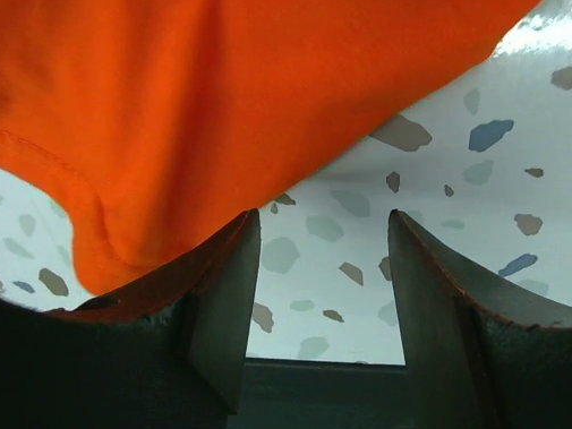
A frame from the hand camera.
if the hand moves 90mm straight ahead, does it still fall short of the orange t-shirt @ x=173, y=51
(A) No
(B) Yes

(A)

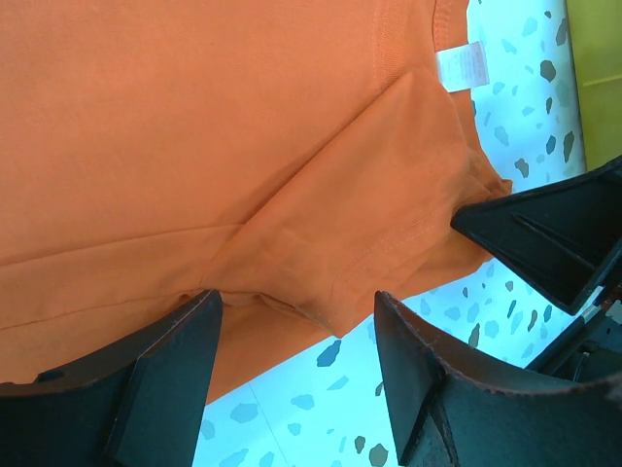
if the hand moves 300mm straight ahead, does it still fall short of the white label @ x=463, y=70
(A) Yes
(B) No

(B)

